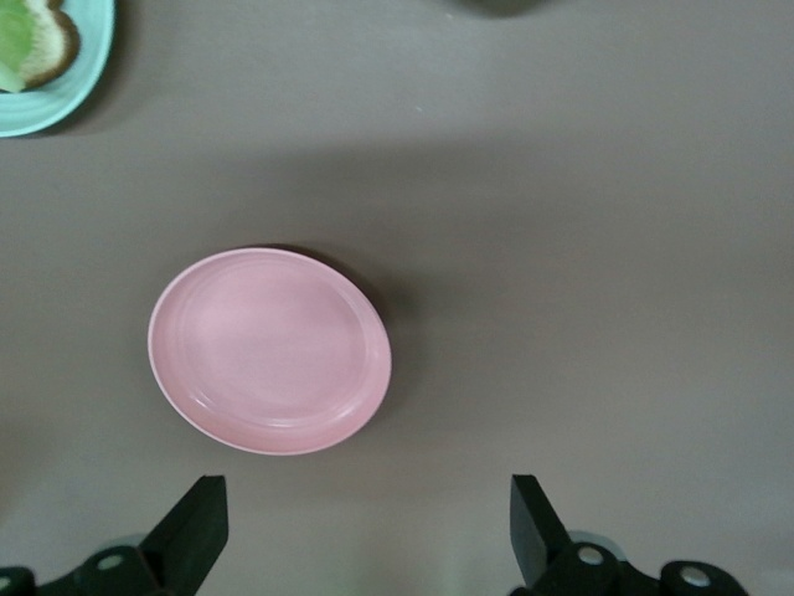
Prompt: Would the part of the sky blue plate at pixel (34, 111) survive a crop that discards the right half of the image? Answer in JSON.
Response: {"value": "yes"}

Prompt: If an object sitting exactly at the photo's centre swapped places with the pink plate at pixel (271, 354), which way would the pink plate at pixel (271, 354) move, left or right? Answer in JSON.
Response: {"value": "right"}

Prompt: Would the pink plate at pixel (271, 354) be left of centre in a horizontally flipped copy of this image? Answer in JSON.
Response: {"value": "no"}

